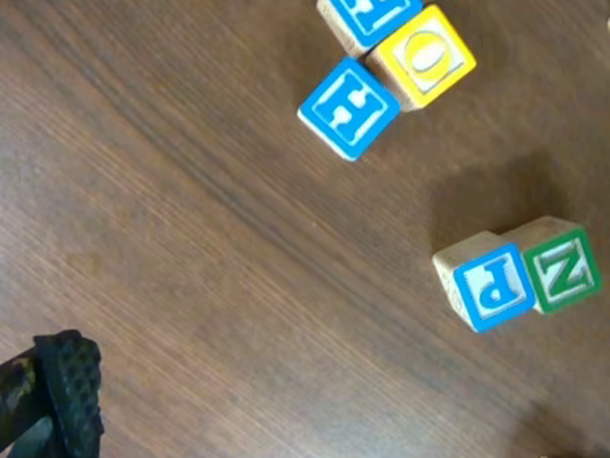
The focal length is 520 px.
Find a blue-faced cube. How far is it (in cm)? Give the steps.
Location: (349, 110)
Opposite edges: (322, 139), (377, 80)
Size in the image = sqrt((377 - 322)^2 + (139 - 80)^2) = 81 px
Actual size ≈ 3.2 cm
Distance = focal length * actual size / size in the image = 520 * 3.2 / 81 = 20.5 cm
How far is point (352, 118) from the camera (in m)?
0.20
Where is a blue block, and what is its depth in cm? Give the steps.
Location: (492, 278)
Opposite edges: (464, 301), (526, 273)
Size in the image = sqrt((526 - 464)^2 + (301 - 273)^2) = 68 px
Actual size ≈ 2.8 cm
Distance = focal length * actual size / size in the image = 520 * 2.8 / 68 = 21.4 cm
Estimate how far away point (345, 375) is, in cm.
24.1
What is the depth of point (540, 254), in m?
0.22
